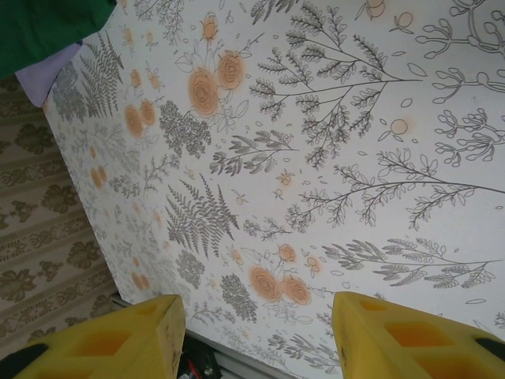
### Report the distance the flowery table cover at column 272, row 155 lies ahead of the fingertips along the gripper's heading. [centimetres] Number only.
16.4

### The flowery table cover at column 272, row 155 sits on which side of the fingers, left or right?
right

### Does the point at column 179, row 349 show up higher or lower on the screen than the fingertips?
lower

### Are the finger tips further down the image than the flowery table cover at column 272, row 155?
yes

